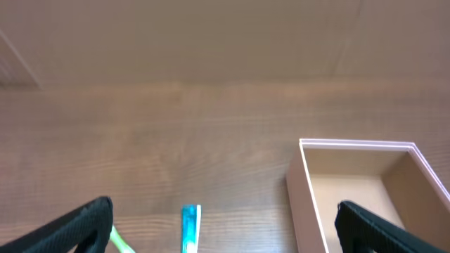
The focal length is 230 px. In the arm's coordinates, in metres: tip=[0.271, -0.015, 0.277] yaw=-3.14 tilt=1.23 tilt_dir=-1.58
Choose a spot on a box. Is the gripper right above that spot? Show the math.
Box: at (375, 173)
Going straight down, the gripper lands: below the picture
Gap right in the picture ≈ 0.293 m
Gap up in the picture ≈ 0.196 m
Picture right, in the arm's axes = (cos(yaw), sin(yaw)) = (cos(-3.14), sin(-3.14)) = (-1.000, -0.002)
Picture up, in the arm's axes = (-sin(yaw), cos(yaw)) = (0.002, -1.000)
Move = gap right × picture right + gap up × picture up = 0.293 × (-1.000, -0.002) + 0.196 × (0.002, -1.000) = (-0.293, -0.197) m
Goal = tip + move = (0.271, -0.015) + (-0.293, -0.197) = (-0.022, -0.212) m
Length of the move = √((-0.293)² + (-0.197)²) = 0.353 m
Lined up (within 0.02 m)? 0.353 ≥ 0.02, so no
